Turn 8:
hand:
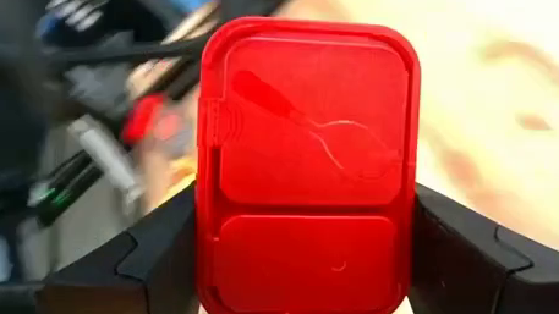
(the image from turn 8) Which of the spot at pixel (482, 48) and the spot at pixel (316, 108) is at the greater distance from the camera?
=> The spot at pixel (482, 48).
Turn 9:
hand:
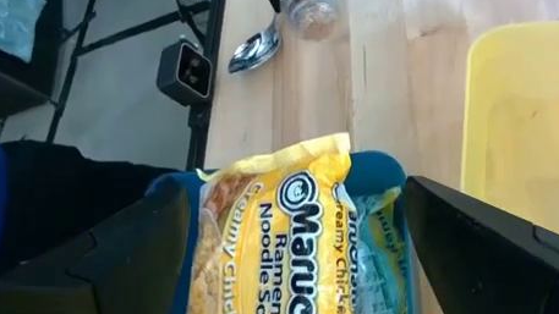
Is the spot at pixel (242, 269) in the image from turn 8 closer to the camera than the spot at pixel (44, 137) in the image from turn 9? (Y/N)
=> Y.
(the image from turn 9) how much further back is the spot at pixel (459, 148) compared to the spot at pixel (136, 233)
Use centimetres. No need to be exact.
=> About 19 centimetres.
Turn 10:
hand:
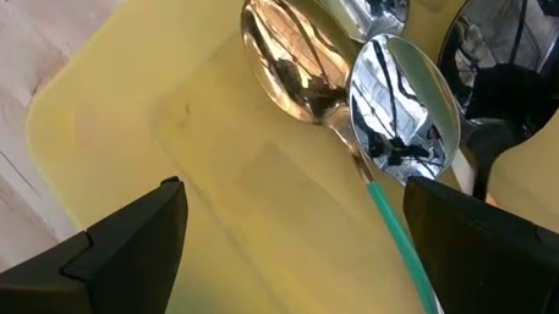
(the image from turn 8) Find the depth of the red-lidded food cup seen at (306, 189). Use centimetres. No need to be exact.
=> About 9 centimetres.
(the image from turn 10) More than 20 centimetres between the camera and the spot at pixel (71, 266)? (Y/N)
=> N.
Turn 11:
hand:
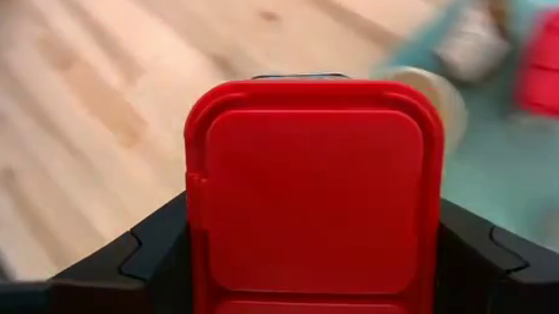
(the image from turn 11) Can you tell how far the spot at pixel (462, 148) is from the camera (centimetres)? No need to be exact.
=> About 33 centimetres.
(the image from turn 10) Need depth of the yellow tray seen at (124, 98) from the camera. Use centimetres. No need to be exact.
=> About 21 centimetres.
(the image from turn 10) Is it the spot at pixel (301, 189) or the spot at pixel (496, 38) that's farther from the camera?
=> The spot at pixel (301, 189).
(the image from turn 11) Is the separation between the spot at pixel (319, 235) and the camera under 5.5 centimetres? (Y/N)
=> N.
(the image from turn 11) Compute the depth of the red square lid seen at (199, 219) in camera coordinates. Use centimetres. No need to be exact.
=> About 8 centimetres.
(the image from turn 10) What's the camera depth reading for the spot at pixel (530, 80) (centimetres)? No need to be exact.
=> About 14 centimetres.
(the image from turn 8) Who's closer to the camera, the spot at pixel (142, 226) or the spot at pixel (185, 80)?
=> The spot at pixel (142, 226).
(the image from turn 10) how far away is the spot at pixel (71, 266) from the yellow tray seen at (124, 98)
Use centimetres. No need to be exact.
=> About 16 centimetres.
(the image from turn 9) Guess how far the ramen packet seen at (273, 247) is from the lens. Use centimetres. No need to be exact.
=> About 20 centimetres.
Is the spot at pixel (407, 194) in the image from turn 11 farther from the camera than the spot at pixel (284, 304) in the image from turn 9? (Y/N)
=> N.
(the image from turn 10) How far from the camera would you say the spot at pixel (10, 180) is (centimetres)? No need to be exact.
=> About 24 centimetres.
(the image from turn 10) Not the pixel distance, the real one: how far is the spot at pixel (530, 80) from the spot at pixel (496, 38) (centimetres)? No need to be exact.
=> About 2 centimetres.
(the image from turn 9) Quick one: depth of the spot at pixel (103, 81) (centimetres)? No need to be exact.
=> About 196 centimetres.
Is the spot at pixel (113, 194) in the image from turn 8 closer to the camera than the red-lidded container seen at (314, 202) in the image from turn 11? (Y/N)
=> N.
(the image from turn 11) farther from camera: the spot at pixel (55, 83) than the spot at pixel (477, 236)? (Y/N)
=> Y.
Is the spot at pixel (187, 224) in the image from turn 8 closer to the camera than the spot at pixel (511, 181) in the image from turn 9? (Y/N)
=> Y.
